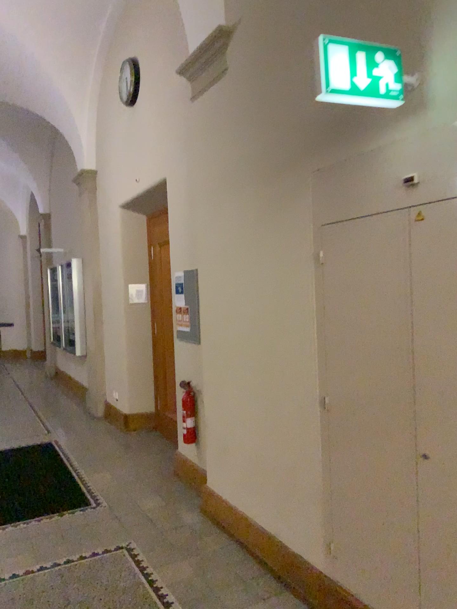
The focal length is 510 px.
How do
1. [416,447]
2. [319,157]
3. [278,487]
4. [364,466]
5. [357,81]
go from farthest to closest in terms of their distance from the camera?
[278,487] > [319,157] > [364,466] > [416,447] > [357,81]

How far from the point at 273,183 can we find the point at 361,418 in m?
1.33

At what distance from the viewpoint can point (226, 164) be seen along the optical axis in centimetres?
327

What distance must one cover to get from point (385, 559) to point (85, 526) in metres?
2.17

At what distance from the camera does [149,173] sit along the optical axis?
4.95m

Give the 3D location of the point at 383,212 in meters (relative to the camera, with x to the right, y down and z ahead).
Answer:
(0.64, -0.35, 2.07)

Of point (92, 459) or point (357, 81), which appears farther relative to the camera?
point (92, 459)

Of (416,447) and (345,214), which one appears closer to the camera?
(416,447)

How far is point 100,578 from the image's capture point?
2871 millimetres

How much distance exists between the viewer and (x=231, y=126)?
3193 millimetres

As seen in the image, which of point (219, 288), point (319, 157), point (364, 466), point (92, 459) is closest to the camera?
point (364, 466)

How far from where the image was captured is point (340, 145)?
229 cm

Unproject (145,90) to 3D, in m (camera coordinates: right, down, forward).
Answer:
(-0.79, -2.00, 4.87)

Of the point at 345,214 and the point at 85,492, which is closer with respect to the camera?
the point at 345,214

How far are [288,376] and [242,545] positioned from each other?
1.21m

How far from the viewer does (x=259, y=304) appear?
2979 mm

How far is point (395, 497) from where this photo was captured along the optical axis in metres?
2.08

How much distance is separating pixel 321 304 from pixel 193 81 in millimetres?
2014

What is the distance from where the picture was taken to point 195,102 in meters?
3.62

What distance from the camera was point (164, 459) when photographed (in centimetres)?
476

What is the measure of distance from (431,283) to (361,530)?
46.4 inches

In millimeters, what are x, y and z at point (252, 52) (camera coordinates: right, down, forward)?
(143, -1414, 2910)

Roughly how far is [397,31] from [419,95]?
325mm
